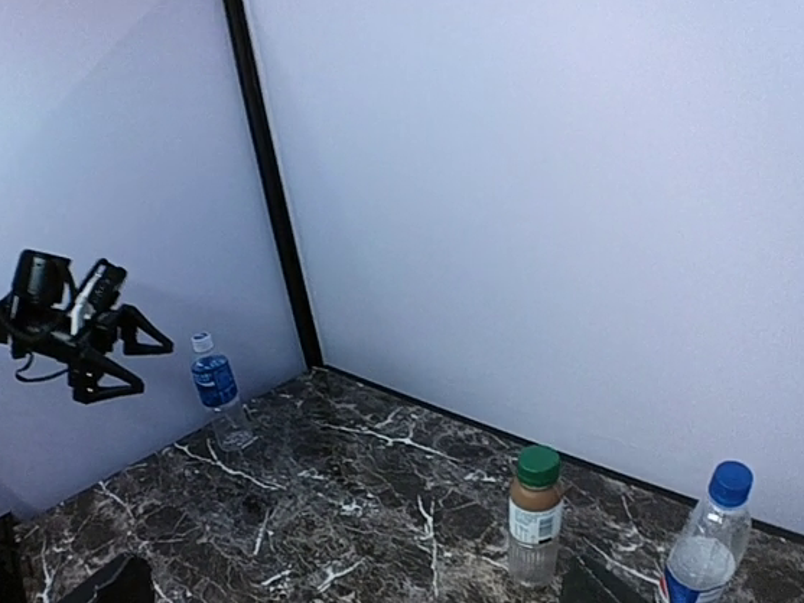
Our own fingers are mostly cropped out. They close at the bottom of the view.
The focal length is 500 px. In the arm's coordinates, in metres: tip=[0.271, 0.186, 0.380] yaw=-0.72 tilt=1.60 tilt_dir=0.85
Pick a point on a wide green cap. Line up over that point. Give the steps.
Wide green cap: at (539, 460)
Spot straight below the gripper: below the image
Gap right in the image ≈ 0.127 m
Gap up in the image ≈ 0.269 m
Image right, in the arm's axes = (cos(yaw), sin(yaw)) = (cos(-0.72), sin(-0.72)) = (0.752, -0.659)
Image up, in the arm's axes = (-sin(yaw), cos(yaw)) = (0.659, 0.752)
Move = gap right × image right + gap up × image up = 0.127 × (0.752, -0.659) + 0.269 × (0.659, 0.752) = (0.273, 0.119) m
Goal = tip + move = (0.271, 0.186) + (0.273, 0.119) = (0.544, 0.305) m
Length of the move = √(0.273² + 0.119²) = 0.298 m
Already lined up (within 0.02 m)? 0.298 ≥ 0.02, so no
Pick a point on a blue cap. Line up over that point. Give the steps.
Blue cap: at (732, 481)
Spot straight below the gripper: below the image
Gap right in the image ≈ 0.225 m
Gap up in the image ≈ 0.128 m
Image right, in the arm's axes = (cos(yaw), sin(yaw)) = (cos(-0.72), sin(-0.72)) = (0.752, -0.659)
Image up, in the arm's axes = (-sin(yaw), cos(yaw)) = (0.659, 0.752)
Move = gap right × image right + gap up × image up = 0.225 × (0.752, -0.659) + 0.128 × (0.659, 0.752) = (0.254, -0.052) m
Goal = tip + move = (0.271, 0.186) + (0.254, -0.052) = (0.525, 0.134) m
Length of the move = √(0.254² + (-0.052)²) = 0.259 m
Already lined up (within 0.02 m)? 0.259 ≥ 0.02, so no
